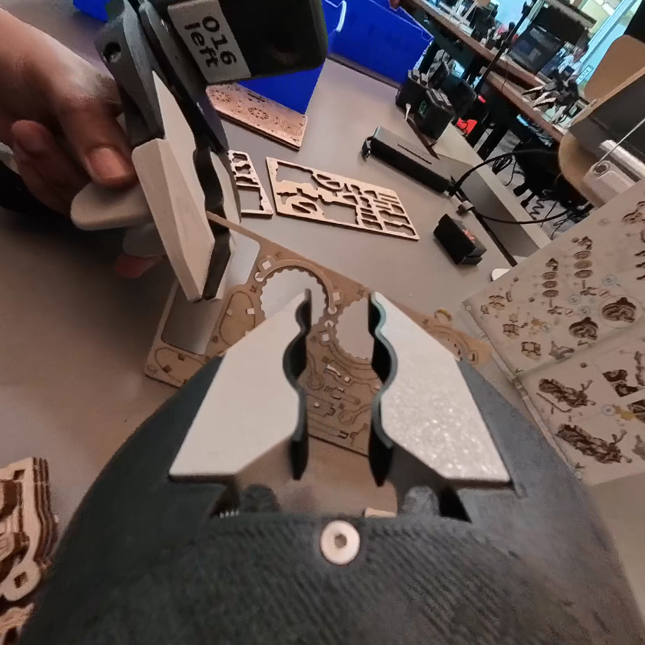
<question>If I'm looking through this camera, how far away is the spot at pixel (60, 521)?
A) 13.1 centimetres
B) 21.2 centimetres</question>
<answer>A</answer>
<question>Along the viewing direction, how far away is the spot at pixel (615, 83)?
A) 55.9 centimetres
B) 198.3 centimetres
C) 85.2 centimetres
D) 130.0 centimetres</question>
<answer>D</answer>
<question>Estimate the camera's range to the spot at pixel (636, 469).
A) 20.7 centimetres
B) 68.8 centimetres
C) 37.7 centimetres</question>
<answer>A</answer>
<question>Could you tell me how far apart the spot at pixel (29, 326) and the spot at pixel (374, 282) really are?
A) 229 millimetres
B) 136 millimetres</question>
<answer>A</answer>
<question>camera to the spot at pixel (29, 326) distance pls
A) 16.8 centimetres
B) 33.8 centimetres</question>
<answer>A</answer>
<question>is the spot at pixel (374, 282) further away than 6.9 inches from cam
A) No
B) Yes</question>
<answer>B</answer>
